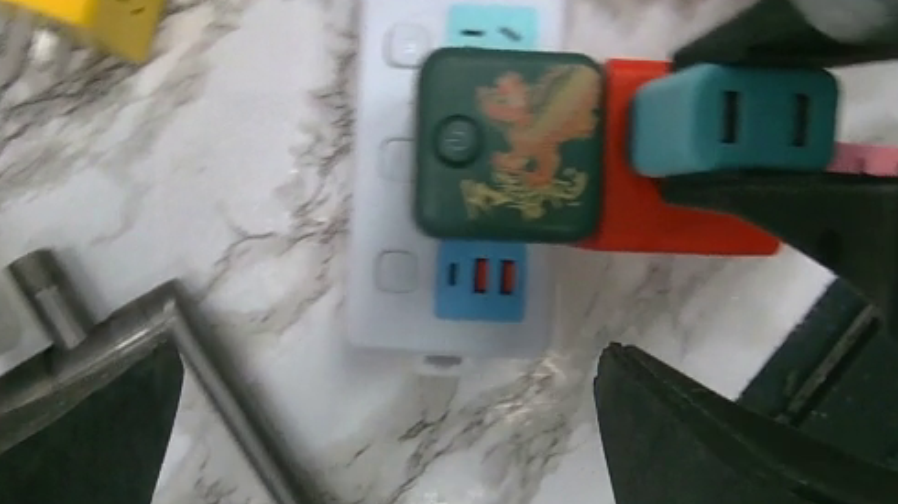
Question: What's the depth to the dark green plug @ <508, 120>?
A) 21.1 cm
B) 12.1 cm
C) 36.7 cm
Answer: A

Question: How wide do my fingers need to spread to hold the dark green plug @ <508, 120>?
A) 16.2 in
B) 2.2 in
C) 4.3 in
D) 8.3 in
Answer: B

